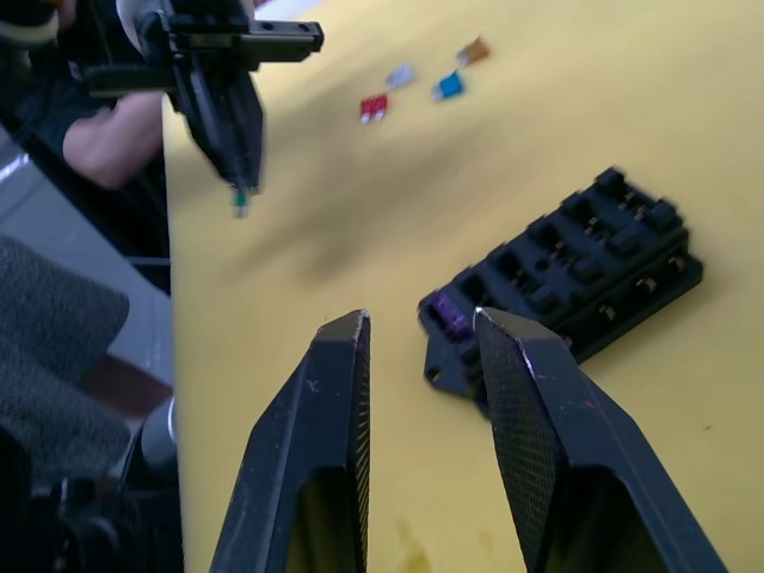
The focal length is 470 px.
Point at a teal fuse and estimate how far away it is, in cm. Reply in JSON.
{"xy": [449, 86], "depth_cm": 29.2}
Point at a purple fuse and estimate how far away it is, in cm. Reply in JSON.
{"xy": [457, 322], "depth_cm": 16.4}
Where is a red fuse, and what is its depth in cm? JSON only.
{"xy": [375, 106], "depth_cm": 31.6}
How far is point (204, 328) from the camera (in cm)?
25.7
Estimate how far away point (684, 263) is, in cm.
16.4
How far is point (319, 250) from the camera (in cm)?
25.6
